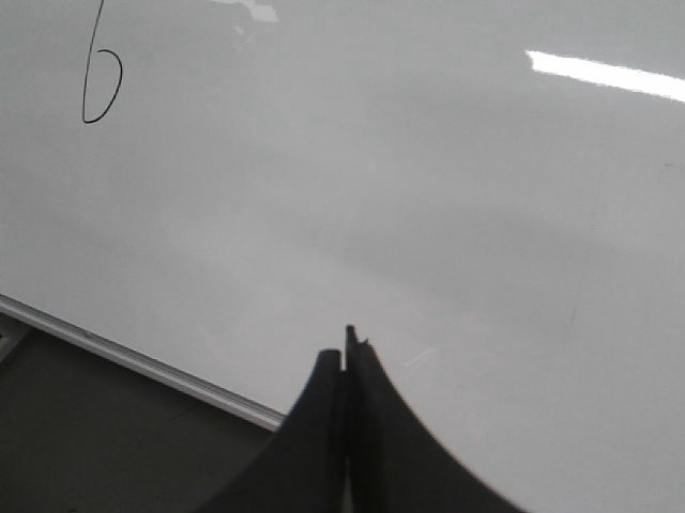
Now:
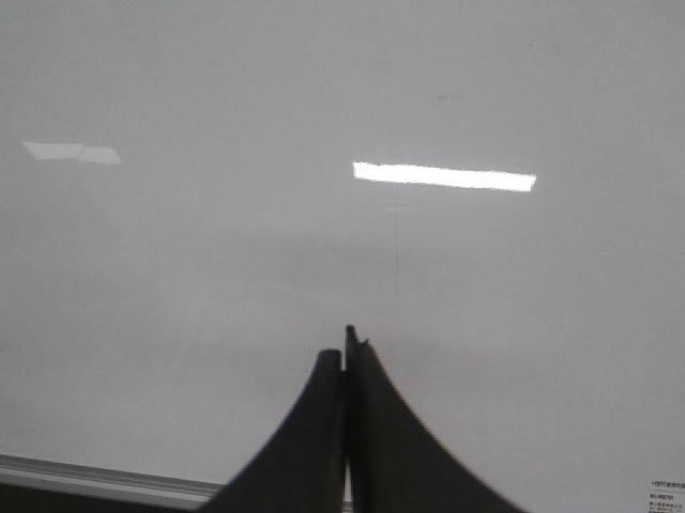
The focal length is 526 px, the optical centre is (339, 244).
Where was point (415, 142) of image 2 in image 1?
[627, 208]
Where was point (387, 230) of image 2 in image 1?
[572, 287]
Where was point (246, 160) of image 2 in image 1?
[441, 191]
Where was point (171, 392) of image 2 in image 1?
hidden
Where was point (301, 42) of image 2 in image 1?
[525, 81]
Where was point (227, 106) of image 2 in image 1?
[432, 135]
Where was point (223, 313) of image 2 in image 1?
[393, 320]
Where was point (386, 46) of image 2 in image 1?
[622, 100]
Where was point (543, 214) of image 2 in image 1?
out of view
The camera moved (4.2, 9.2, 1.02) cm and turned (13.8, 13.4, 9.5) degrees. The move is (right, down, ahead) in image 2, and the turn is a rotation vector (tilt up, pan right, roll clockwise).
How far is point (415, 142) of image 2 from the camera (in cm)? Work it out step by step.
Same point in image 1: (627, 208)
Lens distortion: small
With the camera's turn undone = (627, 208) rotated by (-13.8, -13.4, -9.5) degrees = (485, 299)
Parallax in y = 299 - 142 = 157 px
Pixels from centre = 299 - 244 = 55 px
Depth = (focal length × move down - pixels from centre × move ahead) / parallax = (526 × 9.2 - 55 × 1.02) / 157 = (4839.2 - 56.1) / 157 = 4783.1 / 157 = 30.5 cm
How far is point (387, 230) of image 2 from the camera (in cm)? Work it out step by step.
Same point in image 1: (572, 287)
Lens distortion: small
With the camera's turn undone = (572, 287) rotated by (-13.8, -13.4, -9.5) degrees = (457, 383)
Parallax in y = 383 - 230 = 153 px
Pixels from centre = 383 - 244 = 139 px
Depth = (focal length × move down - pixels from centre × move ahead) / parallax = (526 × 9.2 - 139 × 1.02) / 153 = (4839.2 - 141.78) / 153 = 4697.42 / 153 = 30.7 cm
